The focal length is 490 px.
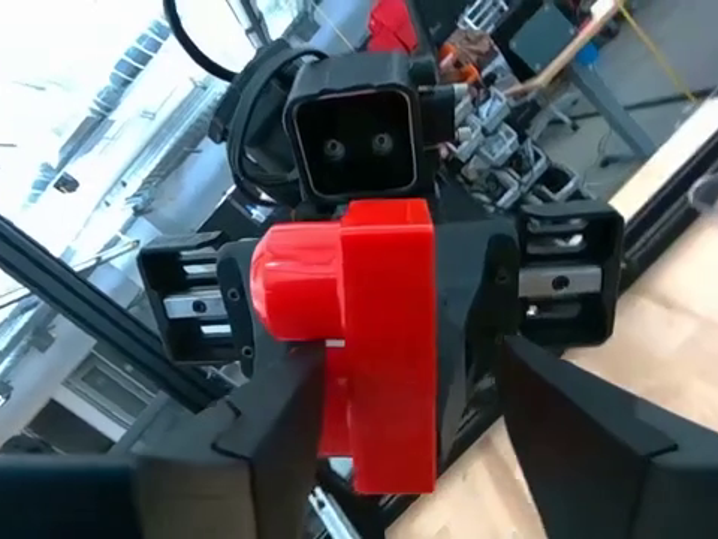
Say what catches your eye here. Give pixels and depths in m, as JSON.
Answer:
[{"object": "block", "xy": [361, 345], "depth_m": 0.098}]

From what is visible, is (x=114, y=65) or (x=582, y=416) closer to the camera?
(x=582, y=416)

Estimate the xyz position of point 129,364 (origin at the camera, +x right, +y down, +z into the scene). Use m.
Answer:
(-0.251, 0.104, 0.527)

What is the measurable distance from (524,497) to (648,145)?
242.8 centimetres

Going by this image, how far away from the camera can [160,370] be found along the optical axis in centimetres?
53.3

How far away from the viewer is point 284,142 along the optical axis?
0.811ft

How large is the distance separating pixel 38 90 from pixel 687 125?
4106 mm

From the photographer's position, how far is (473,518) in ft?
1.64

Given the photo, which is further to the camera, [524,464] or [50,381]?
[50,381]

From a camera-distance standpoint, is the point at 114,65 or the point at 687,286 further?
the point at 114,65

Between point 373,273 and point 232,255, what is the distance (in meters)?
0.10

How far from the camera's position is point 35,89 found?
11.324 ft

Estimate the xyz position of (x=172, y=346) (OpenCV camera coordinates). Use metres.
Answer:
(-0.079, 0.033, 0.204)

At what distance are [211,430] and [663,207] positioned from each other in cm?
66.5

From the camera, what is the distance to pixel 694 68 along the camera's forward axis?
2.65 m

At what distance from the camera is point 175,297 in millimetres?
200

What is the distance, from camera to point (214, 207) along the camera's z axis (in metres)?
4.52

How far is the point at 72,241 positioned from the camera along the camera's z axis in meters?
4.20
